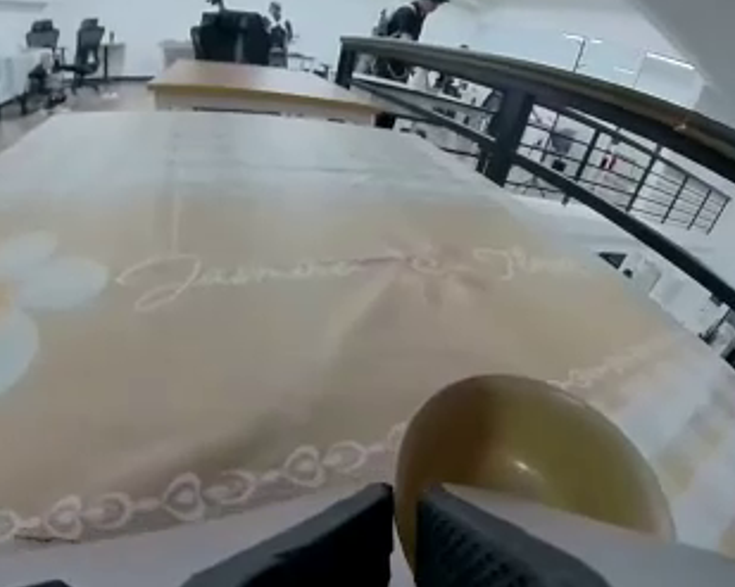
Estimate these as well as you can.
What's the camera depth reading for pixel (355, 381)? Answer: 7.9 inches
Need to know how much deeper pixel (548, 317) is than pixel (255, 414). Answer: 5.0 inches
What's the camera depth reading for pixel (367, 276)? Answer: 11.4 inches
